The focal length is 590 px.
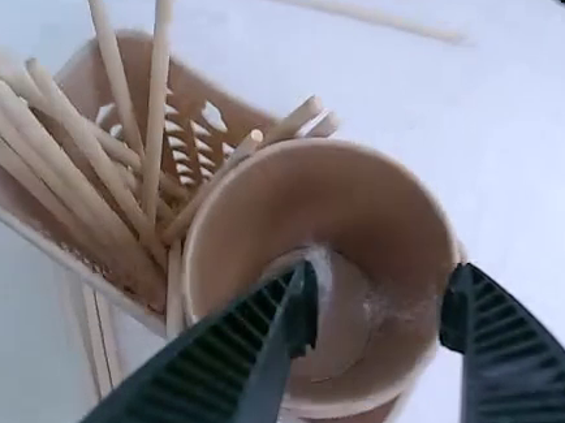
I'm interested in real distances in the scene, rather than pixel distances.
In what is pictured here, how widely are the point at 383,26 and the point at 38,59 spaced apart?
0.22 meters

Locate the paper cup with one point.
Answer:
(320, 270)

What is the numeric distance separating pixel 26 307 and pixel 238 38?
202mm

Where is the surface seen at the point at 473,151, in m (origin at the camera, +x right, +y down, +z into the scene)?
(0.126, -0.039, 0.376)

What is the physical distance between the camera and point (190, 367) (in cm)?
10.1

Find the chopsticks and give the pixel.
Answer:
(73, 156)

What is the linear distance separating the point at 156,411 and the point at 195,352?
0.01m

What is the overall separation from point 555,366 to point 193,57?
1.066ft

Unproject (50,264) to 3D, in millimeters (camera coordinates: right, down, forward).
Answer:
(-124, 28, 333)

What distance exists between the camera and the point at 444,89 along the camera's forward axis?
1.270 feet

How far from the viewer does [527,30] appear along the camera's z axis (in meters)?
0.41

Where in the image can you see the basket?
(34, 221)

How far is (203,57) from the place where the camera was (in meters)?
0.38

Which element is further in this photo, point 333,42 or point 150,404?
point 333,42

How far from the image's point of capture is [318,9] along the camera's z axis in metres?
0.40

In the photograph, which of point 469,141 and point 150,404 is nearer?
point 150,404

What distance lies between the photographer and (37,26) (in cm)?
37.2

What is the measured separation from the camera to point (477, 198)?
36.6cm

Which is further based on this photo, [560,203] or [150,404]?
[560,203]

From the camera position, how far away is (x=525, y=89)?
0.39 metres
